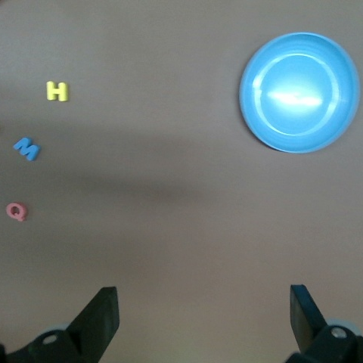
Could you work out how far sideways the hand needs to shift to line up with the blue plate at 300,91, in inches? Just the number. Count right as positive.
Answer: 5.8
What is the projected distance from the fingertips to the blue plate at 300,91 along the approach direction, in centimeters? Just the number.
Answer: 36.7
